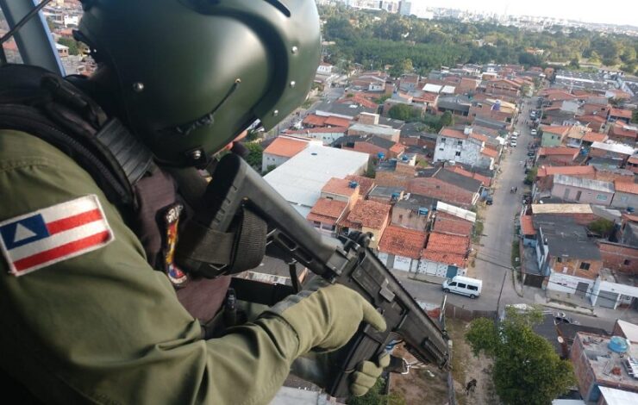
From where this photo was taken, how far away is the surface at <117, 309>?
~104.3cm

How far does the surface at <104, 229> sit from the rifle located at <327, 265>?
~43.7cm

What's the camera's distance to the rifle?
~131.9cm

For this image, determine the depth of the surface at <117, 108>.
~117.2cm

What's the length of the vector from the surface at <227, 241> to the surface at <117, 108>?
~29.0cm

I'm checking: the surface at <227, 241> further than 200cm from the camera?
no

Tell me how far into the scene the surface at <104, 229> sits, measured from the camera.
~105.3cm

